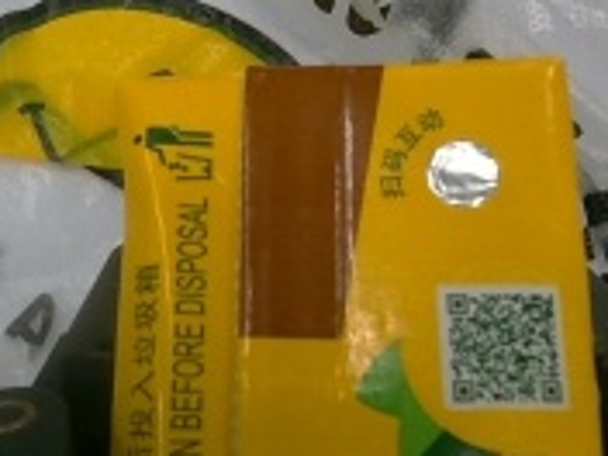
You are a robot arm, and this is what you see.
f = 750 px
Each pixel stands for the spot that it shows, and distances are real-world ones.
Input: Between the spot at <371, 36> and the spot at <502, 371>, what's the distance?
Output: 0.131 m
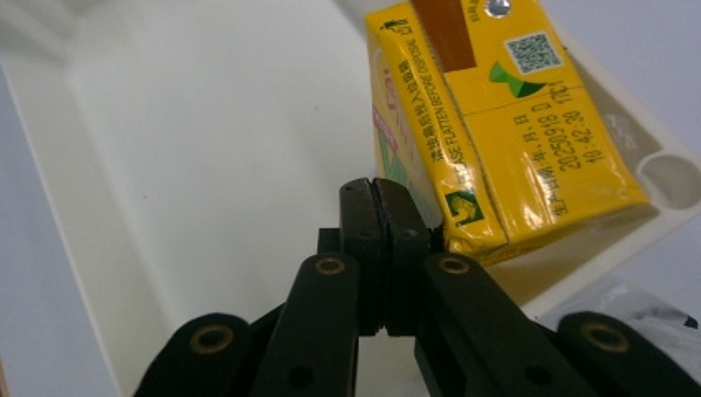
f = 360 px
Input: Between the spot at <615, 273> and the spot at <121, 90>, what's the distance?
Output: 0.288 m
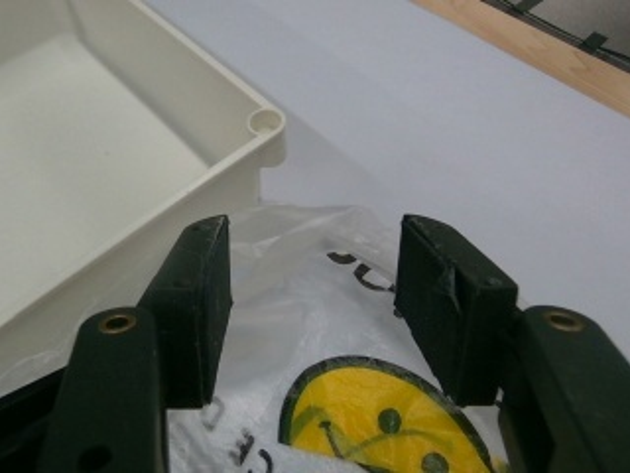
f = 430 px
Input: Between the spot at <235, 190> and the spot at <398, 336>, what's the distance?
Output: 0.116 m
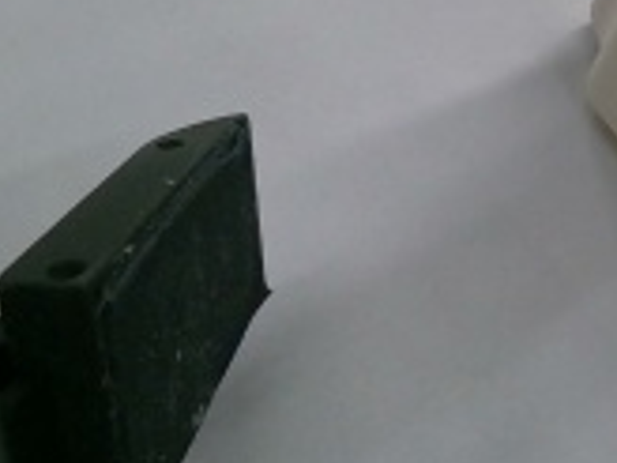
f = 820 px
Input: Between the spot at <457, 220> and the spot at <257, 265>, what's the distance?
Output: 0.051 m
